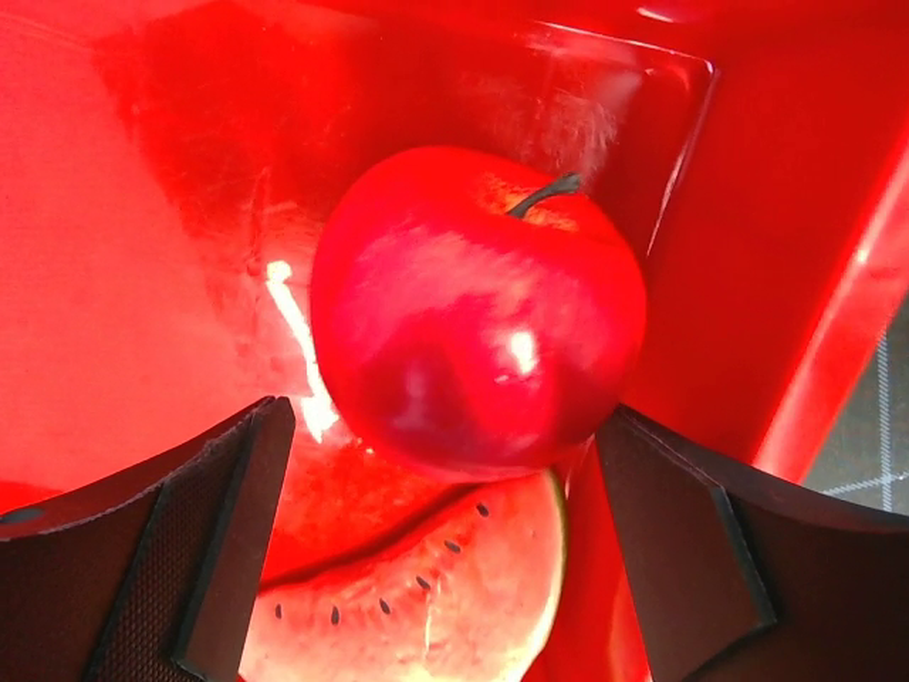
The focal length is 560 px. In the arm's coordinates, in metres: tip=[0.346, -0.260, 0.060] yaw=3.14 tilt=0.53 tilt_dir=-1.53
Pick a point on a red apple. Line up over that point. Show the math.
Red apple: at (477, 301)
Where the gripper would land: (443, 412)
Error right in the picture ≈ 0.008 m
Error up in the picture ≈ 0.036 m
Picture right, in the arm's axes = (cos(yaw), sin(yaw)) = (cos(3.14), sin(3.14)) = (-1.000, 0.002)
Picture up, in the arm's axes = (-sin(yaw), cos(yaw)) = (-0.002, -1.000)
Move = error right · picture right + error up · picture up = 0.008 · (-1.000, 0.002) + 0.036 · (-0.002, -1.000) = (-0.008, -0.036) m
New position = tip + move = (0.346, -0.260) + (-0.008, -0.036) = (0.338, -0.296) m
Distance to move = √((-0.008)² + (-0.036)²) = 0.037 m
Lined up already (within 0.02 m)? 0.037 ≥ 0.02, so no
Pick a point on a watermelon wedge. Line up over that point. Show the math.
Watermelon wedge: at (452, 604)
Where the gripper would land: (443, 412)
Error right in the picture ≈ 0.002 m
Error up in the picture ≈ -0.085 m
Picture right, in the arm's axes = (cos(yaw), sin(yaw)) = (cos(3.14), sin(3.14)) = (-1.000, 0.002)
Picture up, in the arm's axes = (-sin(yaw), cos(yaw)) = (-0.002, -1.000)
Move = error right · picture right + error up · picture up = 0.002 · (-1.000, 0.002) + (-0.085) · (-0.002, -1.000) = (-0.002, 0.085) m
New position = tip + move = (0.346, -0.260) + (-0.002, 0.085) = (0.344, -0.175) m
Distance to move = √((-0.002)² + 0.085²) = 0.085 m
Lined up already (within 0.02 m)? 0.085 ≥ 0.02, so no
